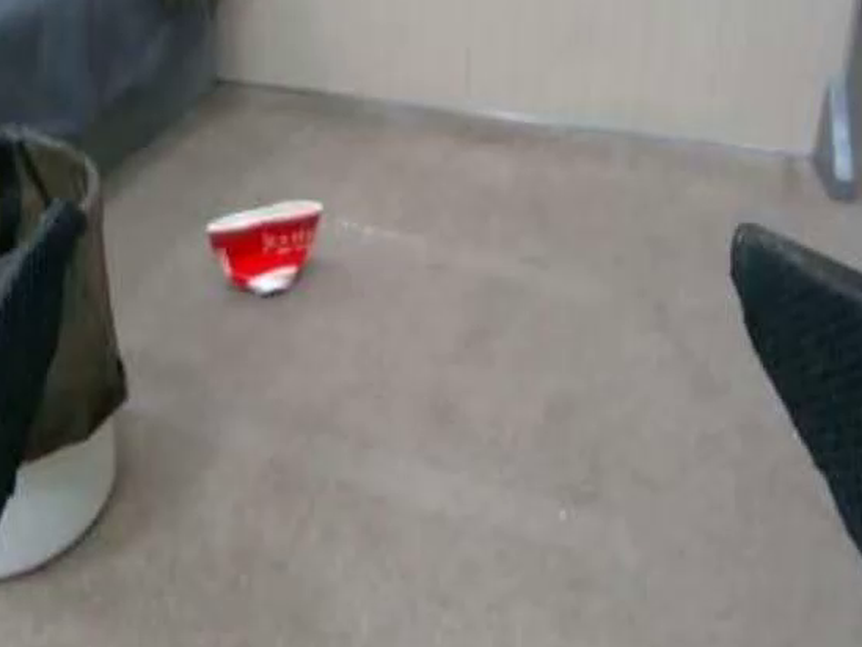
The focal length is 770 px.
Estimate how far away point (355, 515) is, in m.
0.757
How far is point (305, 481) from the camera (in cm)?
79.3
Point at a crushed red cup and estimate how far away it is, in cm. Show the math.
Position in the image: (262, 247)
Opposite edges: (220, 261), (313, 240)
Apparent span = √((313 - 220)² + (261 - 240)²) = 95 px
Real span ≈ 13.0 cm
Depth = focal length × real span / apparent span = 770 × 13.0 / 95 = 105.4 cm
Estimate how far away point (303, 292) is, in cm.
105.8
